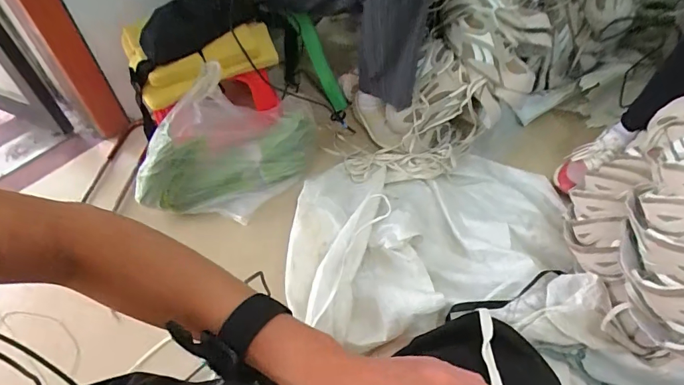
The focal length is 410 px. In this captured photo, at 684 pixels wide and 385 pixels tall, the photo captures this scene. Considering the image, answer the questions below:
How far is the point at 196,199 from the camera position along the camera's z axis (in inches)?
35.81

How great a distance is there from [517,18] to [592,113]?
0.40 m

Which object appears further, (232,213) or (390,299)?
(232,213)

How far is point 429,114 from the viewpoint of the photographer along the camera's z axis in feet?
3.07

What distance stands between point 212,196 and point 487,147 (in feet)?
2.23

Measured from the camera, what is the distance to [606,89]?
1.03 metres

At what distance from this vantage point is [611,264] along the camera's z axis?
656 mm

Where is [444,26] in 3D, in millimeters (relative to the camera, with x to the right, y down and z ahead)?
(225, -364, 908)

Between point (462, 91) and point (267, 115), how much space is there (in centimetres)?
43.9

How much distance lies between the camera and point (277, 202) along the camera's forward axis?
3.040 feet

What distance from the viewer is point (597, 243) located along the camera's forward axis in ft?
2.25

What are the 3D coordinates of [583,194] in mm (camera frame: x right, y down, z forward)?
(435, 3, 745)

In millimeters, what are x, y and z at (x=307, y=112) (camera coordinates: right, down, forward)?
(-84, -192, 991)

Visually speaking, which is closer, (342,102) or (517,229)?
(517,229)

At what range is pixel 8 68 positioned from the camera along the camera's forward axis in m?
0.99

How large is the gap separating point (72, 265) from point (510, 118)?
987 mm

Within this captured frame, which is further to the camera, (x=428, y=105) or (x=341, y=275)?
(x=428, y=105)

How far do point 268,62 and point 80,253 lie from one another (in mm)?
721

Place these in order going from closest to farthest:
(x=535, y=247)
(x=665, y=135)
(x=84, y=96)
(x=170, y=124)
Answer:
(x=665, y=135) < (x=535, y=247) < (x=170, y=124) < (x=84, y=96)

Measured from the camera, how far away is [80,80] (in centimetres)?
108.9

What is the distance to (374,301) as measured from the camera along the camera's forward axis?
697 millimetres

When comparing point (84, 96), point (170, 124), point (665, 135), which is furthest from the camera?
point (84, 96)

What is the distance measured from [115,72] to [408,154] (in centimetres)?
78.1
